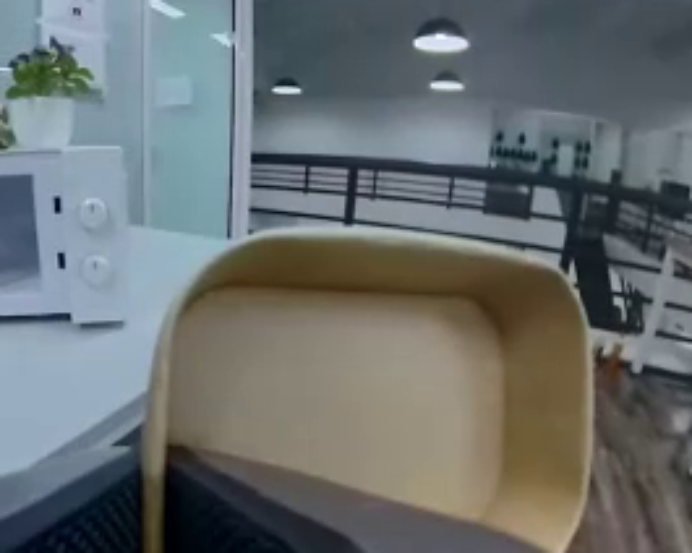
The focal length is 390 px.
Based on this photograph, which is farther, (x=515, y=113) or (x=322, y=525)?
(x=515, y=113)

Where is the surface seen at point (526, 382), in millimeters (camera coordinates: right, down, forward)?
(84, 47, 191)

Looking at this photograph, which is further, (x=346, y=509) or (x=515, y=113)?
(x=515, y=113)

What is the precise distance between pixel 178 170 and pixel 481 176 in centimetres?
214.5

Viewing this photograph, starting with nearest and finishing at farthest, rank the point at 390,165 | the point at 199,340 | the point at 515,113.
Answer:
1. the point at 199,340
2. the point at 390,165
3. the point at 515,113

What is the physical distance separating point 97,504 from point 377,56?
13.812ft

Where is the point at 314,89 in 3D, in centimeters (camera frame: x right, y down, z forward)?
(-21.8, -188.9, 389.3)

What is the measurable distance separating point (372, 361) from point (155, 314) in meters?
0.483

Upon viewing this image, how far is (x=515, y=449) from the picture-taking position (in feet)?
0.625

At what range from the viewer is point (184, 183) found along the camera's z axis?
2.046 meters

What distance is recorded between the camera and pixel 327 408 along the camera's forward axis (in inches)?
5.92

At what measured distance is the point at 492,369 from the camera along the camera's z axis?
19.1 cm

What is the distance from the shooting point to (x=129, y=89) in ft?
4.603

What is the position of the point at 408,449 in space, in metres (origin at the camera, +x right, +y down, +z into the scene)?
(0.029, 0.070, 0.166)

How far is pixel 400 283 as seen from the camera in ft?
0.524

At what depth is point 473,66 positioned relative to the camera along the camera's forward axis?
11.466 ft

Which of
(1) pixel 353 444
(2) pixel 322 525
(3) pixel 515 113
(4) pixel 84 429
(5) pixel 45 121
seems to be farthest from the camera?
(3) pixel 515 113

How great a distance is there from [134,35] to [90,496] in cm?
187.8

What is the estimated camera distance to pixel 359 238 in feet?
0.431

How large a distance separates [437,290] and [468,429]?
0.064 metres

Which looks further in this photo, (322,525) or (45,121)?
(45,121)

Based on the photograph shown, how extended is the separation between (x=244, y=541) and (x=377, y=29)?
426.0cm

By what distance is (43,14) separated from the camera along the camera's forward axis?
89.9 cm
